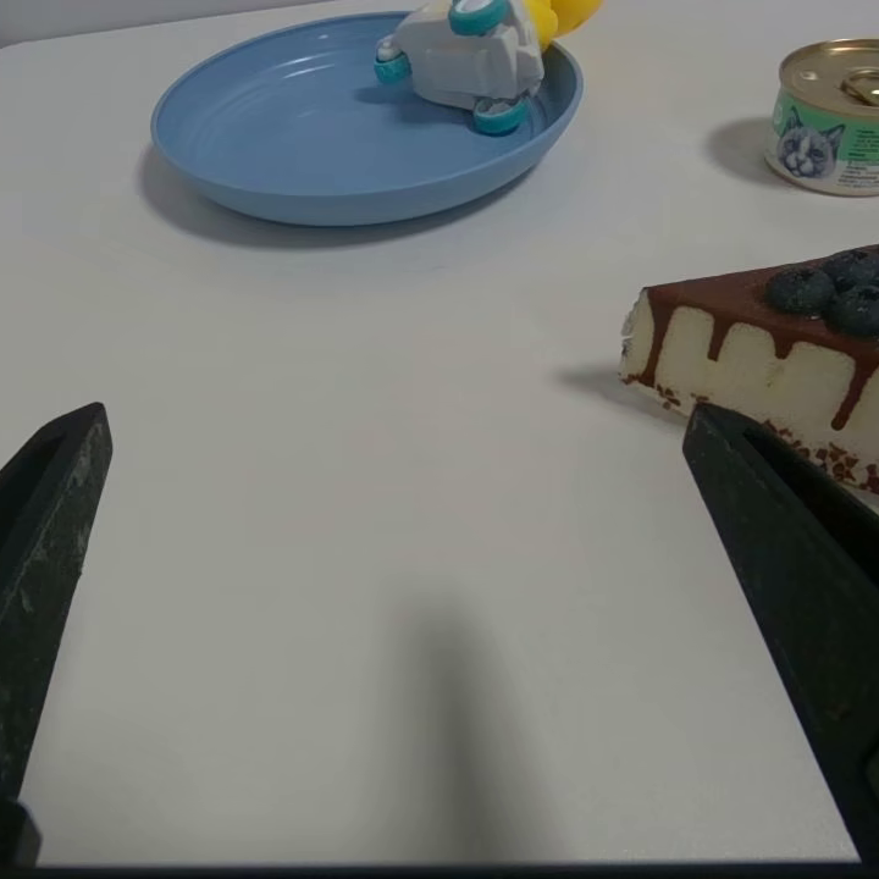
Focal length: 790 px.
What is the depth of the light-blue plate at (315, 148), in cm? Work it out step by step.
Actual size ≈ 19.3 cm
Opposite edges: (154, 142), (580, 97)
Apparent size = sqrt((580 - 154)^2 + (142 - 97)^2) = 428 px
Distance from the camera = focal length * actual size / apparent size = 790 * 19.3 / 428 = 35.6 cm
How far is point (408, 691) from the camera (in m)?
0.184
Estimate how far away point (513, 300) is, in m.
0.285
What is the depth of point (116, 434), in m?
0.259
